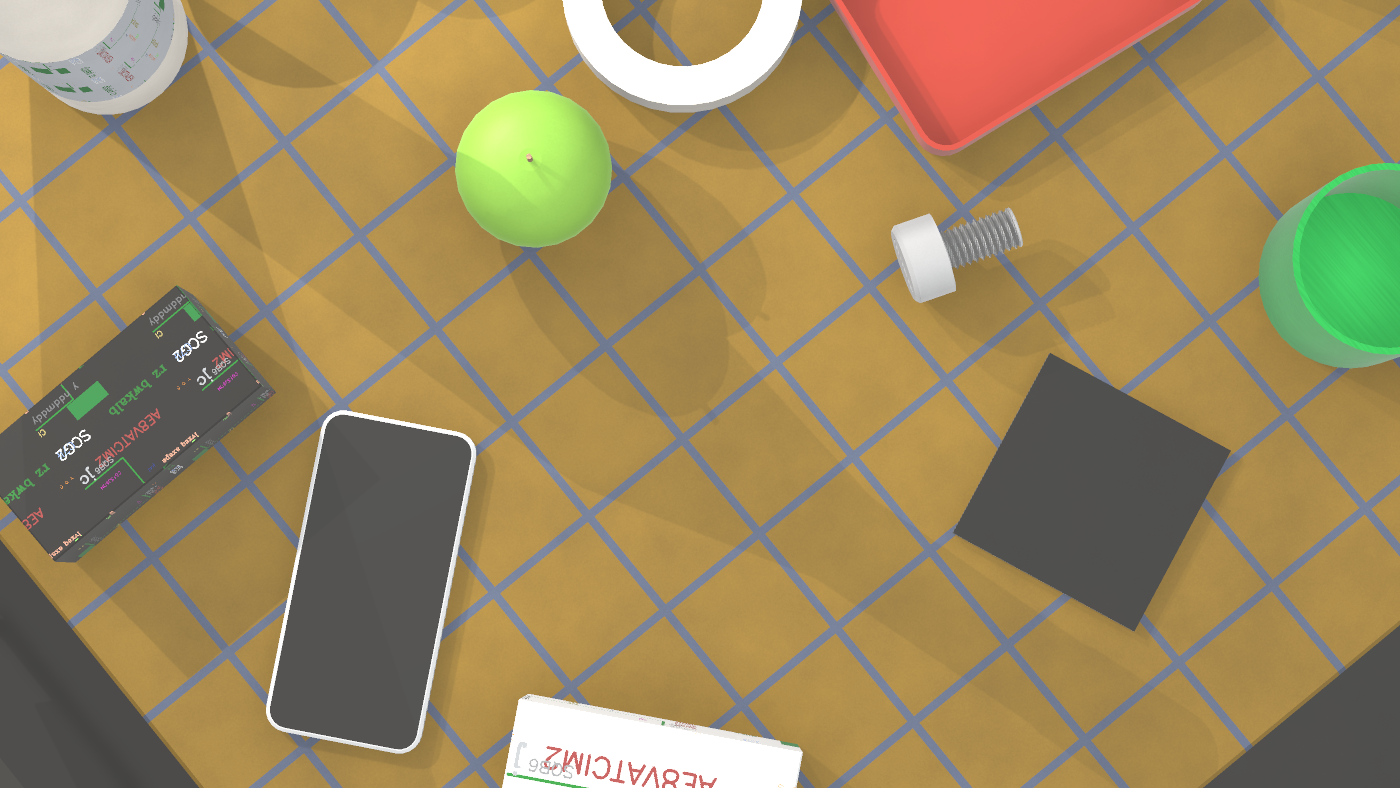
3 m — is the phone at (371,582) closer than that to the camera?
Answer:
Yes
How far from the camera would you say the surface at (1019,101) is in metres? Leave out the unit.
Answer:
1.53
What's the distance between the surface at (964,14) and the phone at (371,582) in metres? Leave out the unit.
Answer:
0.38
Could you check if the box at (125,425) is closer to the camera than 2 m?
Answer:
Yes
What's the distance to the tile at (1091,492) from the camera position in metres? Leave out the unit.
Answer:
1.52
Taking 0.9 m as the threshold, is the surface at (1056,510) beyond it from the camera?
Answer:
Yes
